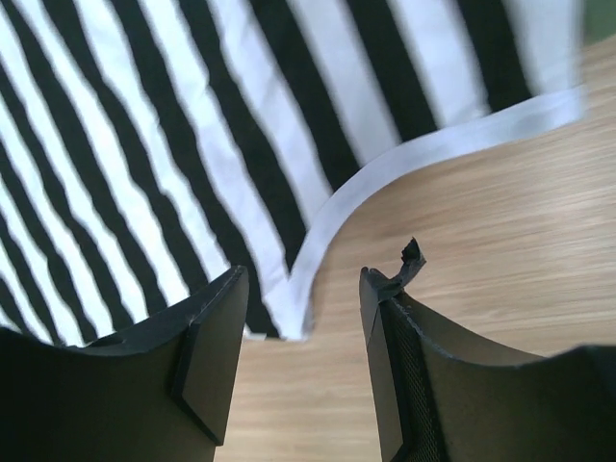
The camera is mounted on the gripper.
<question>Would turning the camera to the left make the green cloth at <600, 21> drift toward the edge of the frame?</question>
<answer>yes</answer>
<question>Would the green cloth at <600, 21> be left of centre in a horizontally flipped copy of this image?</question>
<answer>yes</answer>
